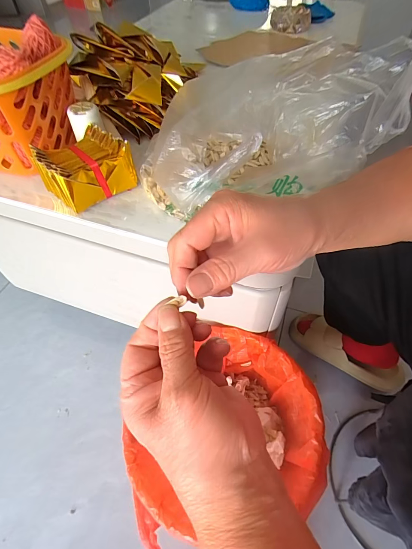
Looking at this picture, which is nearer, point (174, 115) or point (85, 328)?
point (174, 115)

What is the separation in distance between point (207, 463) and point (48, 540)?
63.2 centimetres

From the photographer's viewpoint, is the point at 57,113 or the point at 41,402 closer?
the point at 57,113

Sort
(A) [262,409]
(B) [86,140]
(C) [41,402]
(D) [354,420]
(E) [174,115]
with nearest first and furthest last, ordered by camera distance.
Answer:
(E) [174,115], (B) [86,140], (A) [262,409], (D) [354,420], (C) [41,402]

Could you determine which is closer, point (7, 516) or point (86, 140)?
point (86, 140)

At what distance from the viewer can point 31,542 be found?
569mm

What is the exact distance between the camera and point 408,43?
0.38m

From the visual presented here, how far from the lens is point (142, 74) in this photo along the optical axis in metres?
0.57

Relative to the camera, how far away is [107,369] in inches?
30.18

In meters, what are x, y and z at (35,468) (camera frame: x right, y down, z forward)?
(-0.344, 0.392, 0.632)

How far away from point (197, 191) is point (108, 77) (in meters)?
0.37

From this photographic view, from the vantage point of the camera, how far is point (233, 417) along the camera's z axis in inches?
6.89

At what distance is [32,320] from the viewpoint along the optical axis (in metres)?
0.85

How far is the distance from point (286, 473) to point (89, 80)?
0.73 m

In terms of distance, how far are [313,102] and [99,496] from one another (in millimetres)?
780

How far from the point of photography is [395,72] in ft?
1.36

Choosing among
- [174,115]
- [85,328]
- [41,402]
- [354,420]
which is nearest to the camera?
[174,115]

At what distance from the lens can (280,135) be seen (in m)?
0.44

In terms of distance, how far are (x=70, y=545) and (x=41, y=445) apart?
0.623 ft

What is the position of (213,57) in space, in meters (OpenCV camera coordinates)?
(0.024, -0.627, 0.882)

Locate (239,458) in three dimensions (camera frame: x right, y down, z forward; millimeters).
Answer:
(18, 101, 168)

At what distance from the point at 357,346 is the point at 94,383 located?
2.029ft

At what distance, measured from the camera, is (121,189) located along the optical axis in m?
0.48
